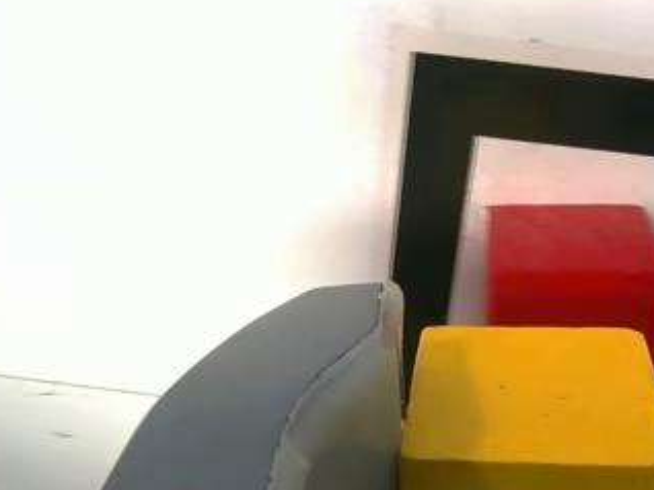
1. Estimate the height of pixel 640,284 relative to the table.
3.8 cm
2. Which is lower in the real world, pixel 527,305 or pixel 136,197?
pixel 136,197
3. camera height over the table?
20.0 cm
